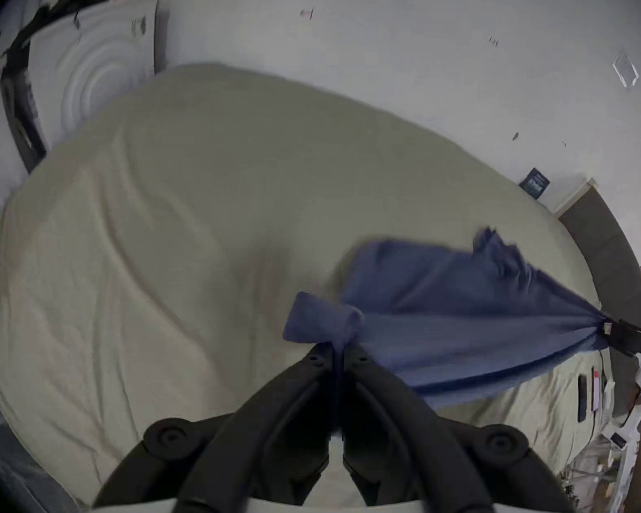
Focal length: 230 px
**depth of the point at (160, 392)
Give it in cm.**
The depth is 17.3 centimetres.

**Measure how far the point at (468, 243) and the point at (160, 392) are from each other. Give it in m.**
Roughly 0.552 metres in a straight line.

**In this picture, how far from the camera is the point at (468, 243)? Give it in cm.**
41.4 centimetres.

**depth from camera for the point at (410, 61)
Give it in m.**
0.592 metres.

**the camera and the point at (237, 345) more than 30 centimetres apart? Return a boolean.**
False

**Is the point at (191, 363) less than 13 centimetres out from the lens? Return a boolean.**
False

